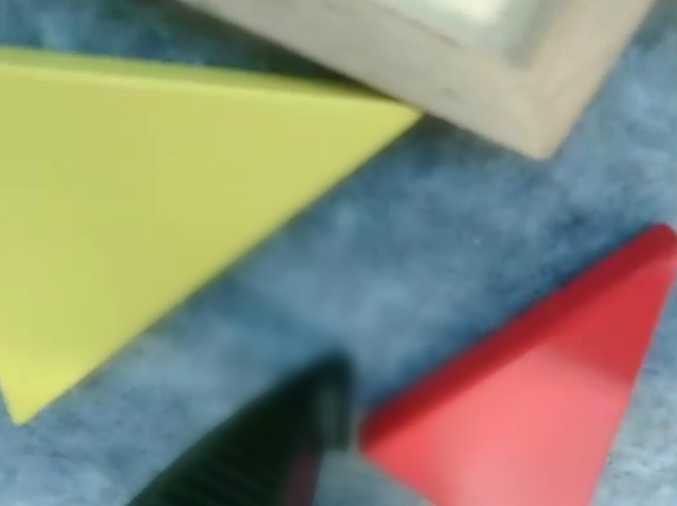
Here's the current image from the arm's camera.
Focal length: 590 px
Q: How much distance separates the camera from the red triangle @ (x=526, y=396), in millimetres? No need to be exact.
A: approximately 102 millimetres
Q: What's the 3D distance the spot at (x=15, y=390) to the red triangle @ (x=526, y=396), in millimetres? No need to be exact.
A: approximately 89 millimetres
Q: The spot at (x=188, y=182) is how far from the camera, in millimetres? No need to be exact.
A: approximately 84 millimetres
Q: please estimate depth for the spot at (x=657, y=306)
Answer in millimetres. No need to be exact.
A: approximately 90 millimetres
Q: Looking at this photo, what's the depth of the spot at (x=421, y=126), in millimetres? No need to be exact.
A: approximately 86 millimetres
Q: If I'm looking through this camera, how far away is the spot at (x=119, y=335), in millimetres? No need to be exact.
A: approximately 99 millimetres
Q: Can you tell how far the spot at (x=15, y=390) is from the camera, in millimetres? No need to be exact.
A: approximately 108 millimetres
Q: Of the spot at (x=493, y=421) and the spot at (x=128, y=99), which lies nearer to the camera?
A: the spot at (x=128, y=99)
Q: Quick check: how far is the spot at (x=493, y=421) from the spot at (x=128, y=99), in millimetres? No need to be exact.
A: approximately 79 millimetres
